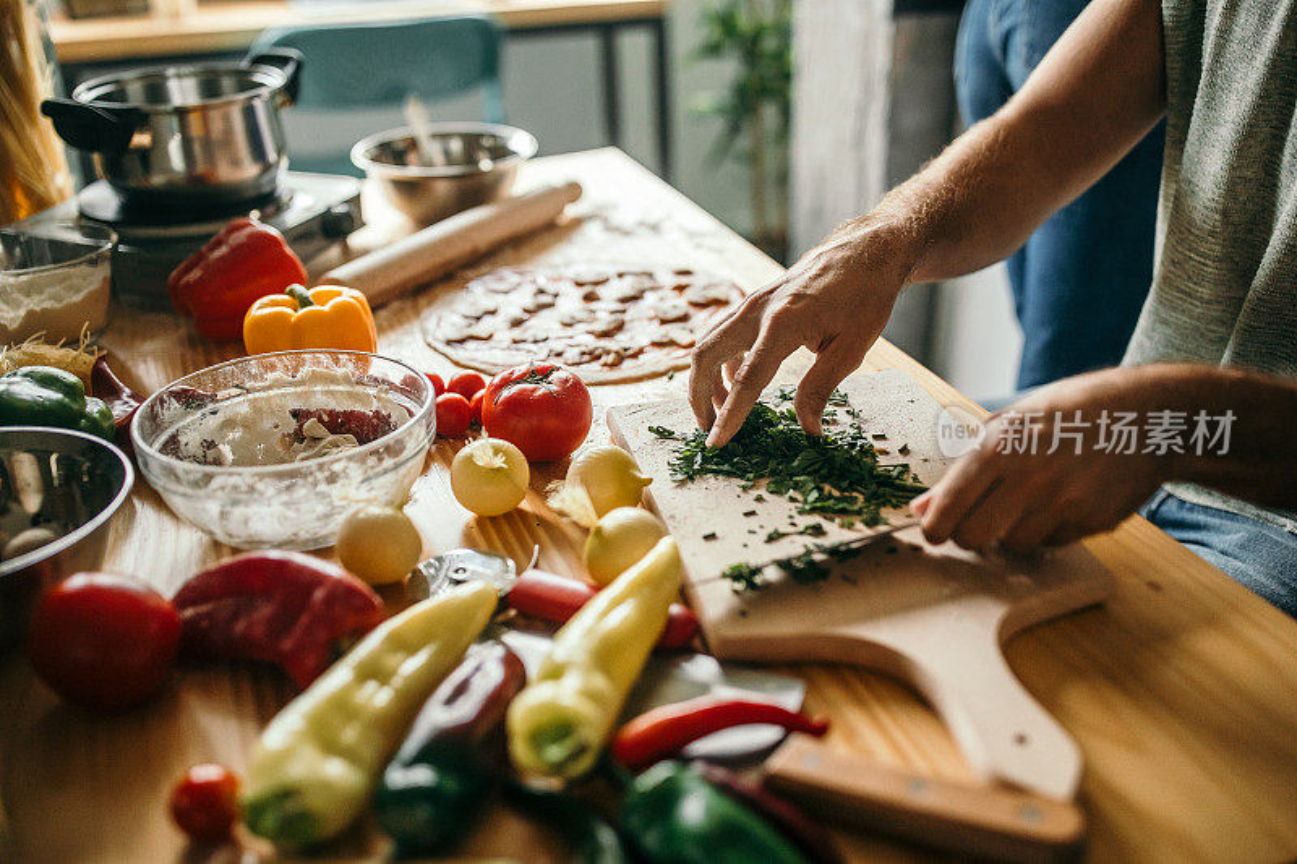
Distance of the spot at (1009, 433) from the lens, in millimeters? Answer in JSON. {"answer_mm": 823}
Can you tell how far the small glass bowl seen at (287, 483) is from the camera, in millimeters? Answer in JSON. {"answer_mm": 842}
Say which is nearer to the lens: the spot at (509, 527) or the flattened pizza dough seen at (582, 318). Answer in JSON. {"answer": "spot at (509, 527)"}
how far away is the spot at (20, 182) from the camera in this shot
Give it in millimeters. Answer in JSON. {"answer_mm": 1293}
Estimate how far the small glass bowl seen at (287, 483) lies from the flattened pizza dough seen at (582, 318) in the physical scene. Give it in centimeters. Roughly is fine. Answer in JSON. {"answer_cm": 46}
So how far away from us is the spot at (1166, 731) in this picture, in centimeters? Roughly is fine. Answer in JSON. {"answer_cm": 74}
